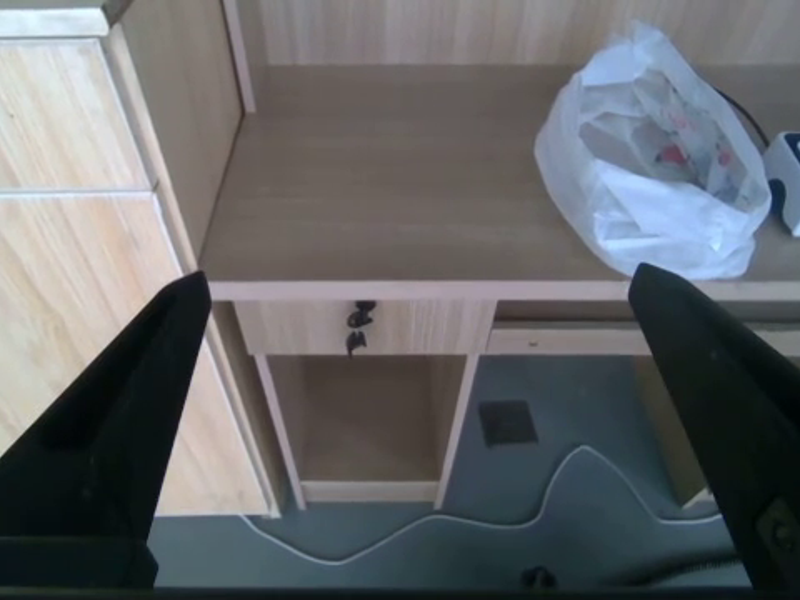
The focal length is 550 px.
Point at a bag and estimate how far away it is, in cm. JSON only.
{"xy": [652, 150], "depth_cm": 69.2}
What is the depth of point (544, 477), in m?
1.099
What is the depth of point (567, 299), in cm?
56.7
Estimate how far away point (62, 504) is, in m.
0.075
